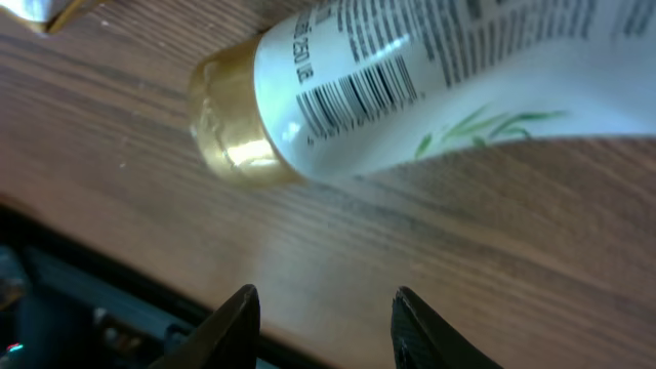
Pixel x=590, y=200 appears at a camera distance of 121 millimeters.
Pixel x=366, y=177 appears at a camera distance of 146 millimeters.
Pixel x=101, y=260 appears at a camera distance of 270 millimeters.
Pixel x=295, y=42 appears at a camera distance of 82 millimeters.
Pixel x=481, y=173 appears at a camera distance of 128 millimeters.
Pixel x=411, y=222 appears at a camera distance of 154 millimeters.
